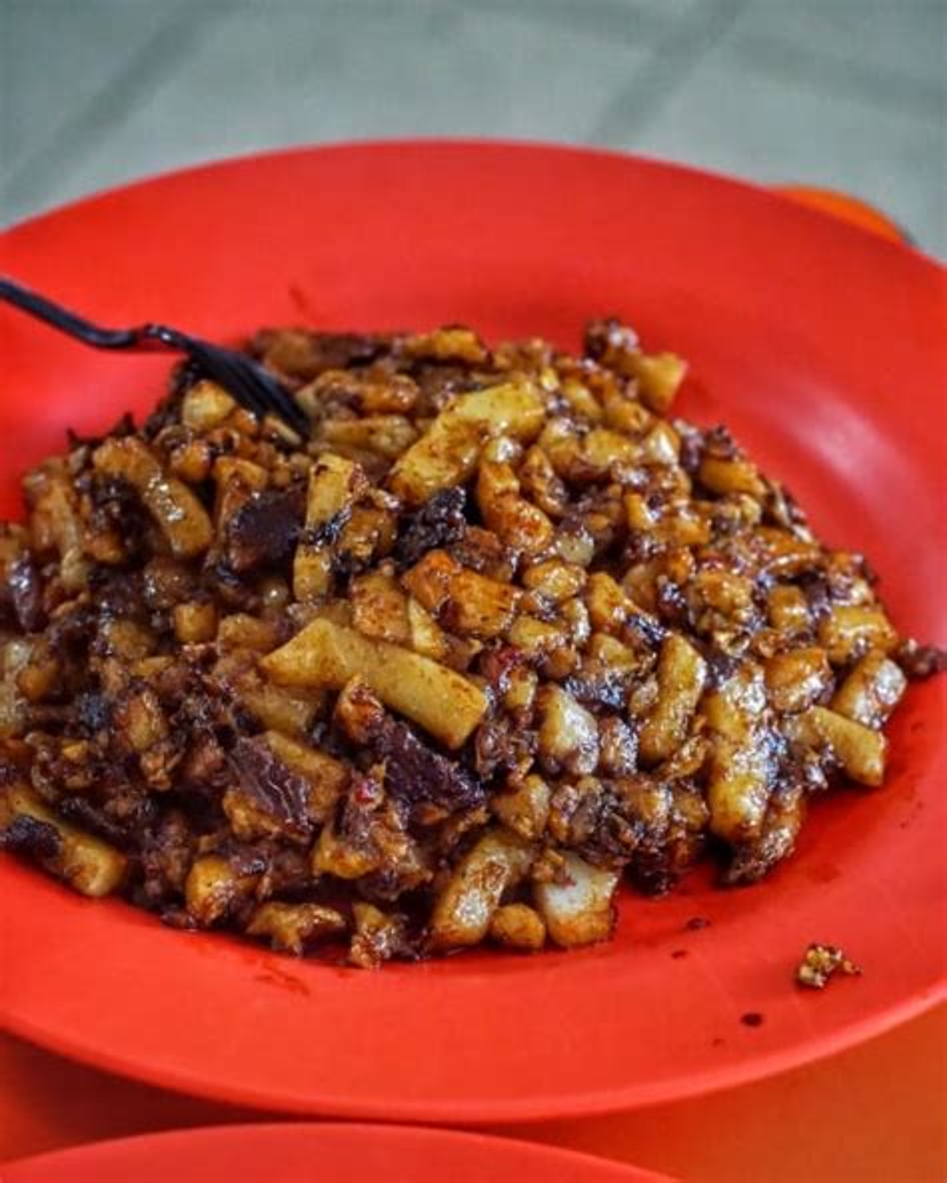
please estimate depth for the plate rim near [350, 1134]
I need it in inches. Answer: 21.7 inches
